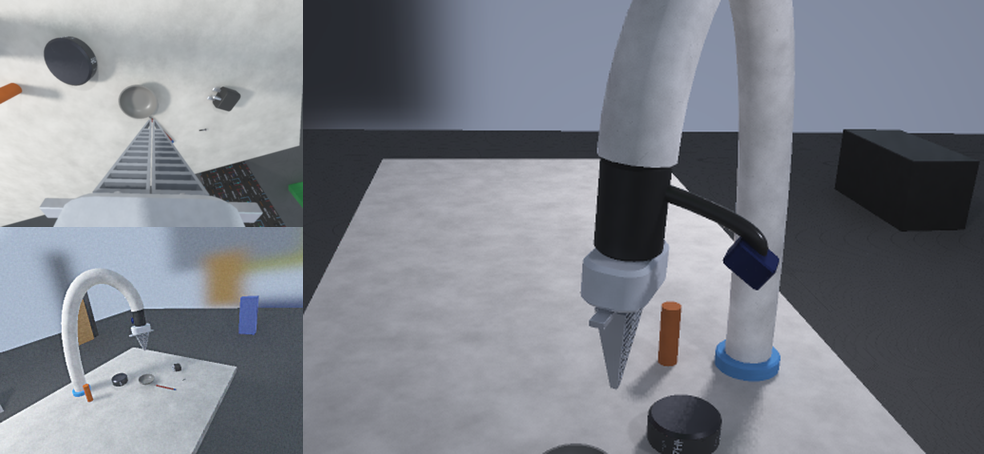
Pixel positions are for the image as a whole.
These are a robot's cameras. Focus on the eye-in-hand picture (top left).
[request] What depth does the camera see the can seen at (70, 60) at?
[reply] 24.3 cm
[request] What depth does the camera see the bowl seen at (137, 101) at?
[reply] 32.3 cm
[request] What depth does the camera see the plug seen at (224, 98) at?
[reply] 28.1 cm
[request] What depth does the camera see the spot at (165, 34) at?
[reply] 24.8 cm
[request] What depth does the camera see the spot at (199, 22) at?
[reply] 23.6 cm
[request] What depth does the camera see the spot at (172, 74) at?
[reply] 28.8 cm
